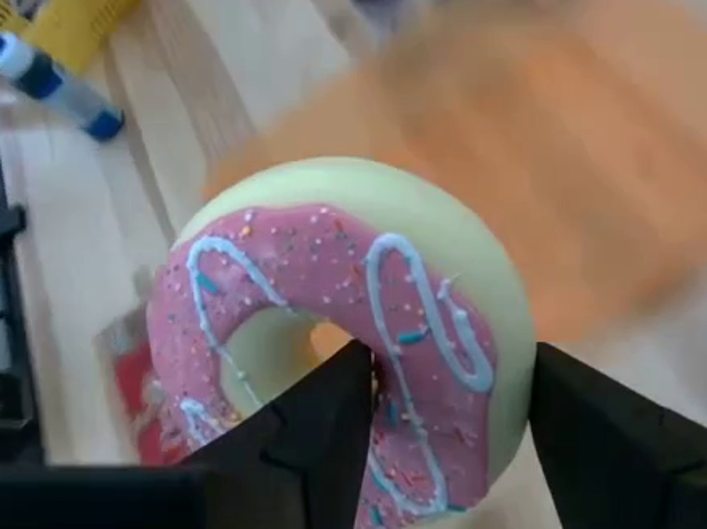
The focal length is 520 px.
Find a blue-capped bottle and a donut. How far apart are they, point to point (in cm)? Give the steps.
Blue-capped bottle: at (18, 62), depth: about 36.6 cm
Donut: at (333, 241), depth: about 9.1 cm
Difference in the image plane: about 29.6 cm
Depth difference = 36.6 - 9.1 = 27.5 cm
Straight-line distance = sqrt(difference in the image plane^2 + depth difference^2) = sqrt(29.6^2 + 27.5^2) = 40.4 cm
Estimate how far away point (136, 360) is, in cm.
33.8
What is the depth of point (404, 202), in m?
0.09
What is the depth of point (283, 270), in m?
0.09
